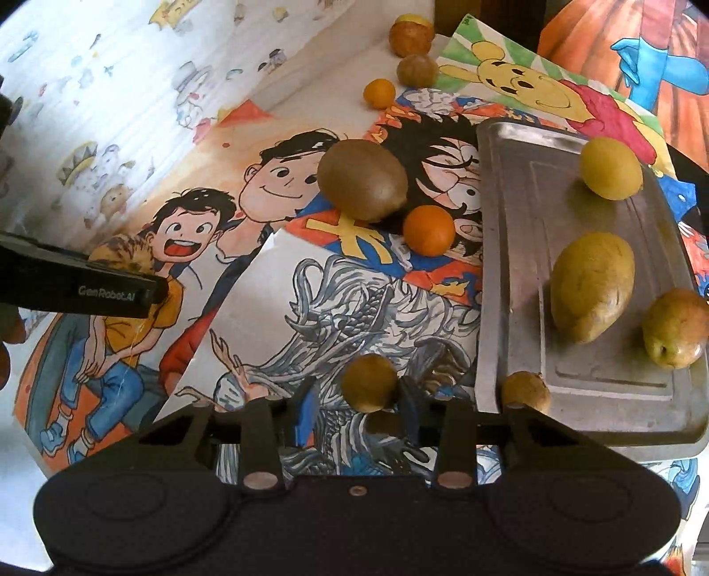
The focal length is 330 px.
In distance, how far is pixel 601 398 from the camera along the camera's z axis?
0.154m

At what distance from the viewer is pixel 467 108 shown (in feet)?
0.967

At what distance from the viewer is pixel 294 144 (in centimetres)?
27.5

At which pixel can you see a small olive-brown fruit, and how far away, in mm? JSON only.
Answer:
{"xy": [369, 382], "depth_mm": 139}

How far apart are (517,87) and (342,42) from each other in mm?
242

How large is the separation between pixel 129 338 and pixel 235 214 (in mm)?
122

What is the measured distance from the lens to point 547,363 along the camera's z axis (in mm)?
169

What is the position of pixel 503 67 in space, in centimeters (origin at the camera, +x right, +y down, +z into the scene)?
(21.1, -34.7, 35.6)

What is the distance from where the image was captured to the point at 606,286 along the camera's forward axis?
14.0 centimetres

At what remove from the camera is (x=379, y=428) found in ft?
0.511

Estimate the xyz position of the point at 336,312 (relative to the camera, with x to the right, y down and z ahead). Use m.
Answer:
(-0.012, 0.003, 0.187)

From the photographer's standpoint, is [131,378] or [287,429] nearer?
[287,429]

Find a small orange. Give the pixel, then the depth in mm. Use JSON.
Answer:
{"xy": [429, 231], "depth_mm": 191}

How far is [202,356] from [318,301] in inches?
3.02

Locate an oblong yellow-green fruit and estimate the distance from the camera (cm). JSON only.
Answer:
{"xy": [592, 286], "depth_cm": 14.4}

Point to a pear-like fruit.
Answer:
[676,328]

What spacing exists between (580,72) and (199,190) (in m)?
0.778

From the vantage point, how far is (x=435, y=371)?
0.169 m

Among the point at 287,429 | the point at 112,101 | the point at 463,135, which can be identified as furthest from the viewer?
the point at 463,135

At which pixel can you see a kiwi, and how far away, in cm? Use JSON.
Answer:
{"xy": [362, 180], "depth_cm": 19.3}

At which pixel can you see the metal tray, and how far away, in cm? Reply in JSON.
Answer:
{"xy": [510, 275], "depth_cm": 19.7}

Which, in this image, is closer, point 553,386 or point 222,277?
point 553,386

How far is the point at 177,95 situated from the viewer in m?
0.182
